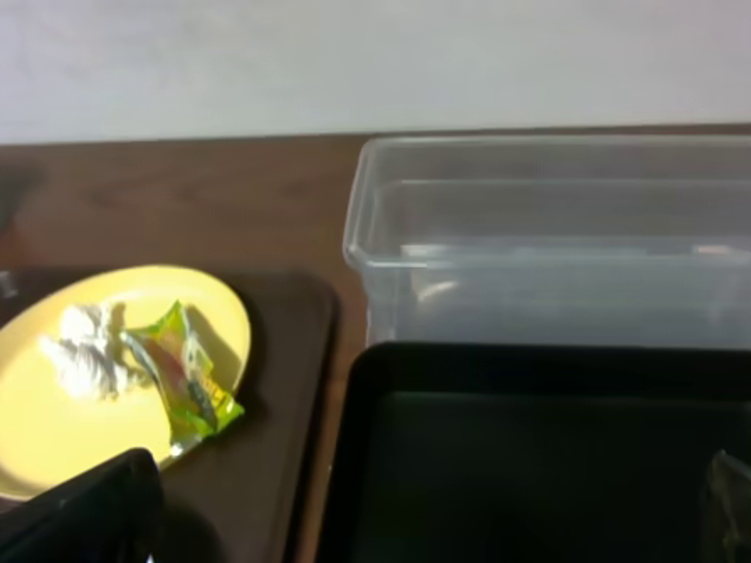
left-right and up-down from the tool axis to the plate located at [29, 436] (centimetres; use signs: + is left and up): [24.6, -14.6]
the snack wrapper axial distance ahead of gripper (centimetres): 24.9
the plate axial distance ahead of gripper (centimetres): 19.8
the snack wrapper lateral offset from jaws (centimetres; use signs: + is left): 17.6
